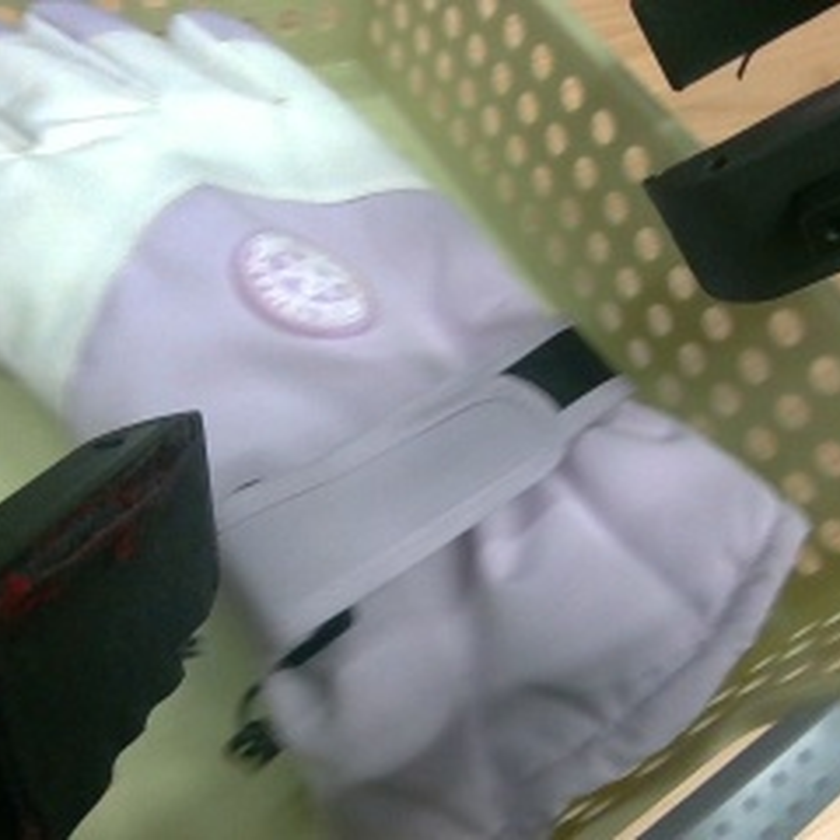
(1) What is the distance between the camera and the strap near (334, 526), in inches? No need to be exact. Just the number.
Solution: 5
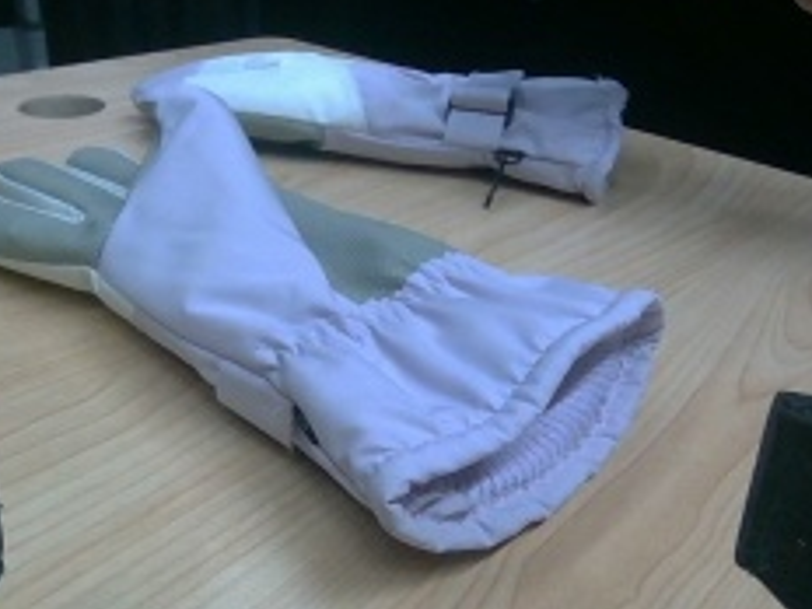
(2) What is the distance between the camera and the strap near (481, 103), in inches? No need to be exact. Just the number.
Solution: 14
